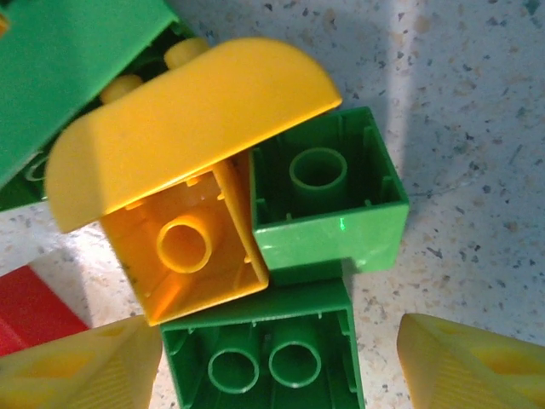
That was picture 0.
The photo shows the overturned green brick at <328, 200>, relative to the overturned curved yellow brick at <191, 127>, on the right.
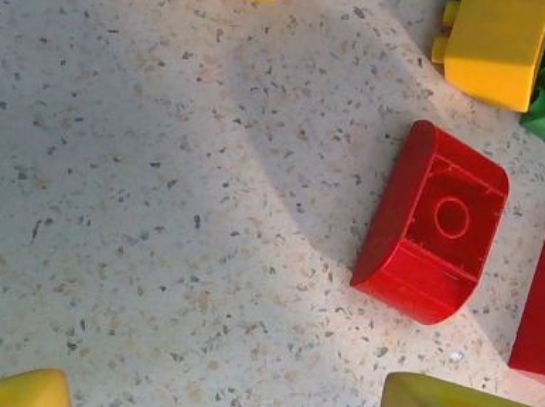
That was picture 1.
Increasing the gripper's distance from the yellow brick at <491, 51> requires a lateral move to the left.
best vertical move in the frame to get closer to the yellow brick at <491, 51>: up
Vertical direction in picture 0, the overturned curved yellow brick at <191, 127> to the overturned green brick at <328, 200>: down.
